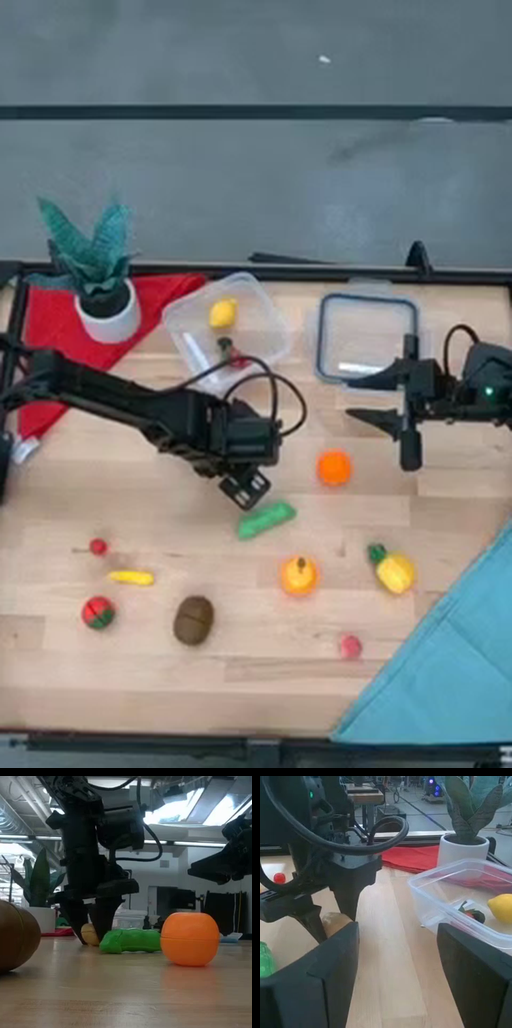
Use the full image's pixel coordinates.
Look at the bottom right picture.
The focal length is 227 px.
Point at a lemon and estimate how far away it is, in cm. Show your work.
Pixel: (510, 907)
Edge pixels: (511, 893), (511, 923)
Size in pixels = 923 - 893 = 30 px
Real size ~ 4.4 cm
Depth = focal length * real size / size in pixels = 227 * 4.4 / 30 = 33.3 cm
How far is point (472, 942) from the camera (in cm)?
8.3
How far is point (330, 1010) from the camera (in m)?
0.07
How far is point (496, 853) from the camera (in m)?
2.90
